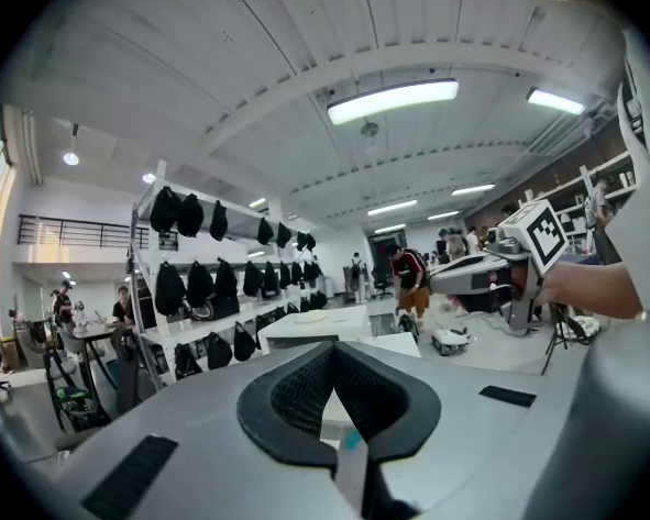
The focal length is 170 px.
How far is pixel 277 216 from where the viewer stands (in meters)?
2.714

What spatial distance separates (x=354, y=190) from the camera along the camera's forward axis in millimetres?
3516

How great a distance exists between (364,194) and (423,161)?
5.113ft

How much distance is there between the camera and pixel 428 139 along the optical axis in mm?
2012

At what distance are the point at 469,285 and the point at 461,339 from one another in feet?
7.143

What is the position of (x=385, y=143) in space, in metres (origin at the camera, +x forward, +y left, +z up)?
(2.122, -0.901, 1.763)

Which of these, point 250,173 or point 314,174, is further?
point 314,174

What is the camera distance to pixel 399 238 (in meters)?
5.016

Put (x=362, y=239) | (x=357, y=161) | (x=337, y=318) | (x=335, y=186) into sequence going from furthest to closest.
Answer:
1. (x=362, y=239)
2. (x=335, y=186)
3. (x=357, y=161)
4. (x=337, y=318)

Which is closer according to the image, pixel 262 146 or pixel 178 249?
pixel 262 146

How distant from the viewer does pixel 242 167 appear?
201.9 centimetres

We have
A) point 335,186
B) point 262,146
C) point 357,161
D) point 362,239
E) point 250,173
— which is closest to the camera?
point 262,146

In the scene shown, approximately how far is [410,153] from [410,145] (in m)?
0.228

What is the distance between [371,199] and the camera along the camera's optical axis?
4140 mm

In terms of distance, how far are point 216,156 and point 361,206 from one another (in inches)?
147.14

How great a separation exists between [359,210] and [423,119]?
10.325 feet

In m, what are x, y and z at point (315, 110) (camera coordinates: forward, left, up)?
(1.444, 0.117, 1.620)

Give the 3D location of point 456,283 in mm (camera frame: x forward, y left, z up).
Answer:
(177, -167, -30)

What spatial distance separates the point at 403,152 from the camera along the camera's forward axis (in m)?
2.358

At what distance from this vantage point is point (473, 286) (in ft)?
0.537

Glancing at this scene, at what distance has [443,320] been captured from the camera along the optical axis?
2479 mm

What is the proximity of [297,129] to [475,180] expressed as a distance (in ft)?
15.745
